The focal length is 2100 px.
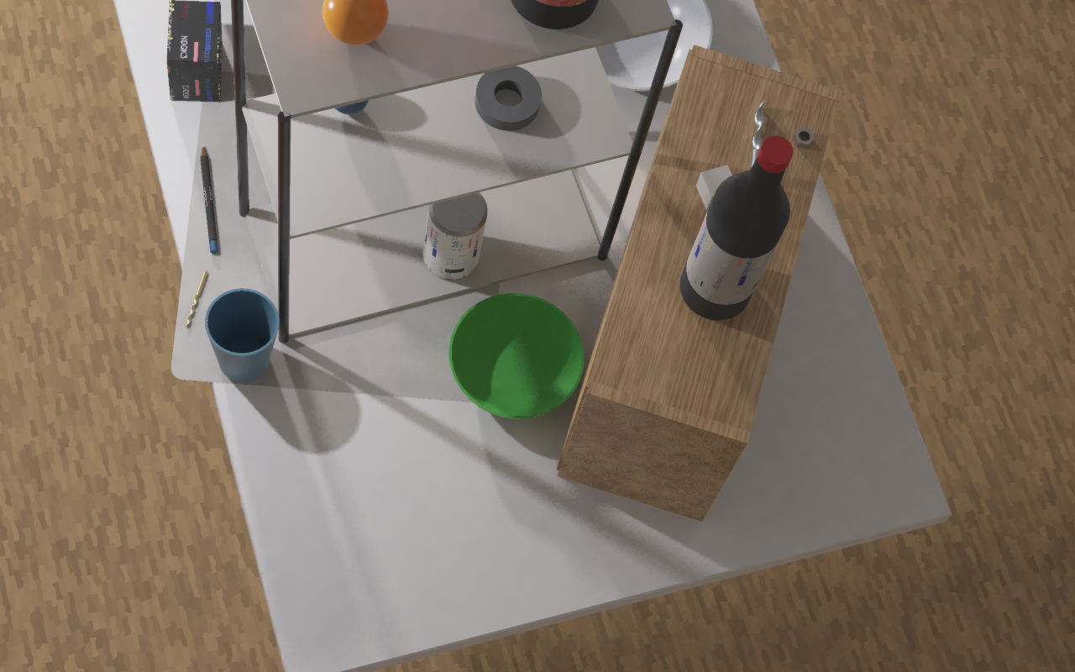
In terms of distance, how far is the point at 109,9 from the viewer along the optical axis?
340.4 cm

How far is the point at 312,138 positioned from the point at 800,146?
528mm

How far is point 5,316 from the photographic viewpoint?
10.408 ft

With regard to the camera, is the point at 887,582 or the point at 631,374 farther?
the point at 887,582

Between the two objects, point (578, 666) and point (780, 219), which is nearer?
point (780, 219)

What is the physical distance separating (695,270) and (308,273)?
20.42 inches

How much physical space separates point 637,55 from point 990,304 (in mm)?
1025

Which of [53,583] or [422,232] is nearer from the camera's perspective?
[422,232]

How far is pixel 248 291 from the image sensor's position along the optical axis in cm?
229.9

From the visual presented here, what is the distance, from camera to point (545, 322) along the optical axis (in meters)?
2.415

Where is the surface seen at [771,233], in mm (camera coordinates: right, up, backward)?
(225, 98, -2017)

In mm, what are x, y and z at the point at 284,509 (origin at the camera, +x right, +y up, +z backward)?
(-279, -191, -2315)

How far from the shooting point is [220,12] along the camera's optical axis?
2.461 m

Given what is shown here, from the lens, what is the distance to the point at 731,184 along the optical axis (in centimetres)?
201.0

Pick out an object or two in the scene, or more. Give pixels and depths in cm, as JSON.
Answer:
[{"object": "can", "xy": [454, 236], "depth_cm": 233.5}, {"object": "pen", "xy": [208, 202], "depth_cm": 244.4}]

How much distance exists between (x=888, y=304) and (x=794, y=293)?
893 millimetres

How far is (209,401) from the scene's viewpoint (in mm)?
3154

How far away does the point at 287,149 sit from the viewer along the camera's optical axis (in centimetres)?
197.7
